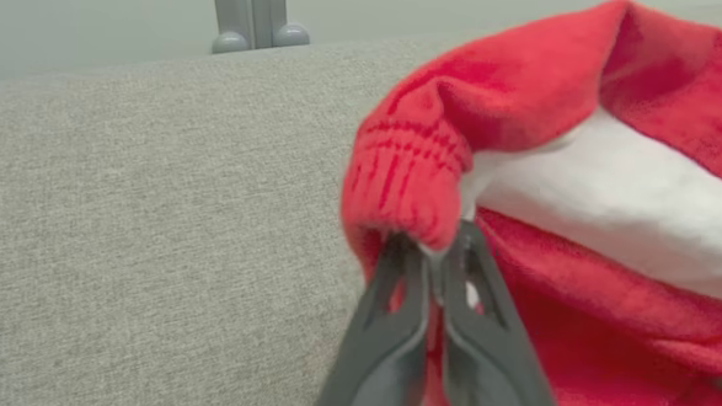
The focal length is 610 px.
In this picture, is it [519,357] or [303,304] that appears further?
[303,304]

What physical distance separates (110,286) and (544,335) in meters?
0.159

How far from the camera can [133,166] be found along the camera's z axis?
28.4 cm

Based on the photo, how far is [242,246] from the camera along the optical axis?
0.245 m

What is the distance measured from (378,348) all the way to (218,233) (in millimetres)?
185

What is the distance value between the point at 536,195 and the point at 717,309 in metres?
0.074

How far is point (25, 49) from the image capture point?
25.12 inches

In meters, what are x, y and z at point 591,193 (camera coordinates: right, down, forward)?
(0.050, -0.002, 0.127)

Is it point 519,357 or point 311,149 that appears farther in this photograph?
point 311,149

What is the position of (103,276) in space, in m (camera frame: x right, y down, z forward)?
(-0.096, 0.027, 0.233)

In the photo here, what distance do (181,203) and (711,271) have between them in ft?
0.673

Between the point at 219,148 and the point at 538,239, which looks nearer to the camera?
the point at 538,239

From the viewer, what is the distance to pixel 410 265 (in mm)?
88

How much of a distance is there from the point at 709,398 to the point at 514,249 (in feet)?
0.310

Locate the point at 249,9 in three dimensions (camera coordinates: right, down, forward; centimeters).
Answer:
(-12.3, -21.7, 68.2)

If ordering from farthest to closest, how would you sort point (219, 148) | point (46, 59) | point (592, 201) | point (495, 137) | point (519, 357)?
point (46, 59), point (219, 148), point (592, 201), point (495, 137), point (519, 357)

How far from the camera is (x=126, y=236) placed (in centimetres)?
24.9

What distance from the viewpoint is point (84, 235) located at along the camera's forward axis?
0.817 ft

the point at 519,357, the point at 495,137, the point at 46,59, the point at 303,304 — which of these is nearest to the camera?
the point at 519,357

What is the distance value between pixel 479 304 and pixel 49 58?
67.9 centimetres

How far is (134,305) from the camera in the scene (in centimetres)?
22.2

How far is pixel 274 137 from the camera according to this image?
306 mm

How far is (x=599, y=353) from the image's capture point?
15.9 centimetres
